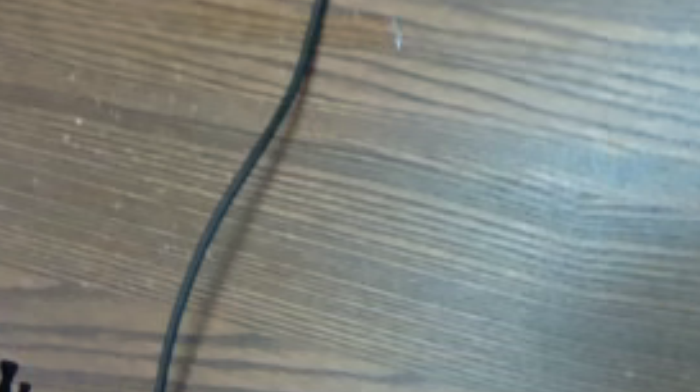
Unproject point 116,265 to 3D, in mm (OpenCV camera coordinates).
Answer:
(-111, 32, 422)

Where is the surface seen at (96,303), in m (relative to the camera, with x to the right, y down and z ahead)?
(-0.121, 0.051, 0.426)

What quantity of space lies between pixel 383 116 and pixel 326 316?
93 mm

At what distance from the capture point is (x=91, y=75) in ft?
1.411

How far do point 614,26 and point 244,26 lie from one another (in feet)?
0.569

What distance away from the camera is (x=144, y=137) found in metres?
0.418

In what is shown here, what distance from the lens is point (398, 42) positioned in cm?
37.4

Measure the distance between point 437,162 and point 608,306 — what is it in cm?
9.5

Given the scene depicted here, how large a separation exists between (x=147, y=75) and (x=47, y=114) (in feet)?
0.196

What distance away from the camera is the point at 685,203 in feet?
1.083

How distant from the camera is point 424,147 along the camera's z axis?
369mm

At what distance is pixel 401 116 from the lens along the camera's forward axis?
37.3cm

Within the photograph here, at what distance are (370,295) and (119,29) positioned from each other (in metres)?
0.185

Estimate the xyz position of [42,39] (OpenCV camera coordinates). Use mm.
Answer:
(-158, -82, 441)

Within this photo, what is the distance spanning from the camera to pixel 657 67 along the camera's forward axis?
0.334 metres

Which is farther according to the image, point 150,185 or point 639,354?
point 150,185

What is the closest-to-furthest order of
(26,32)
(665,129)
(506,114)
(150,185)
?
(665,129) < (506,114) < (150,185) < (26,32)

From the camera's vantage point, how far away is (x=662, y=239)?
13.11 inches

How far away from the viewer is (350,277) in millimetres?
380

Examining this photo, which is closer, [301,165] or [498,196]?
[498,196]

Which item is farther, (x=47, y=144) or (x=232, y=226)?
(x=47, y=144)

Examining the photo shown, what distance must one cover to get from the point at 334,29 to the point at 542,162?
11.4 centimetres

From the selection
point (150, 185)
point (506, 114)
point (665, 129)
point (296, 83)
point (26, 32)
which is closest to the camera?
point (665, 129)
